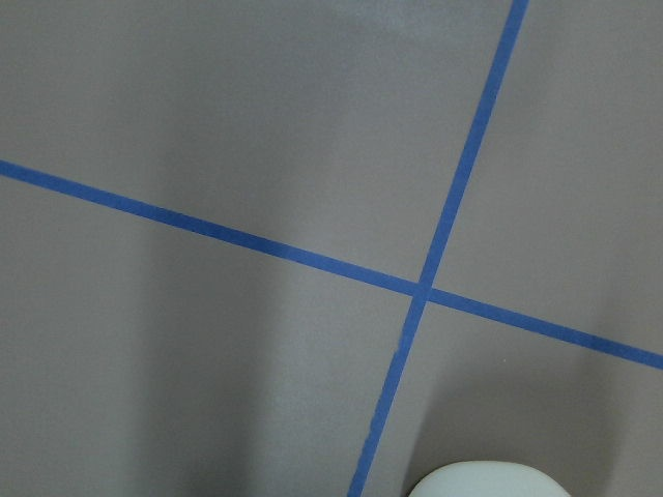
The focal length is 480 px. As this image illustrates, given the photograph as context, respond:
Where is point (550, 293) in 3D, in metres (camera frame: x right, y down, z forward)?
(0.151, 0.032, 0.333)

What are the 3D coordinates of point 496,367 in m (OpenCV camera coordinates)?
(0.116, 0.085, 0.340)

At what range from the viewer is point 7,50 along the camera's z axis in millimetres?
315

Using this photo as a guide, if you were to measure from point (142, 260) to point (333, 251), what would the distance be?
0.132 m

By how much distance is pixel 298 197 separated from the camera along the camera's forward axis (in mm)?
326

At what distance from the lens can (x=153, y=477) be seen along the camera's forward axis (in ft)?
1.160

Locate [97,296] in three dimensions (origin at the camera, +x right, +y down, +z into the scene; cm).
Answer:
(-16.5, 3.5, 33.6)

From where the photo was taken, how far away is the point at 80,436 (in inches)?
13.77

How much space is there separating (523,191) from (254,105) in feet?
0.622

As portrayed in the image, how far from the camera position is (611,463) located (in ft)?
1.146

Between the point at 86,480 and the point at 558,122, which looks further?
the point at 86,480

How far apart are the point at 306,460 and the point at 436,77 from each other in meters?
0.284

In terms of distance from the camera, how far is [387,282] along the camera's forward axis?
33.3 centimetres

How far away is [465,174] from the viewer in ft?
1.058

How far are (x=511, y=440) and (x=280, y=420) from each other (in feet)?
0.551

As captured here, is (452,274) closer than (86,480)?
Yes

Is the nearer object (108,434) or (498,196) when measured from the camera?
(498,196)

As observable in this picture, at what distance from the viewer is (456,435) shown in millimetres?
347

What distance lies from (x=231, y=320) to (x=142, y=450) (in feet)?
0.394

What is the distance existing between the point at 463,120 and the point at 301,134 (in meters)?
0.108

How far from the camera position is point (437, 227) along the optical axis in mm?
327
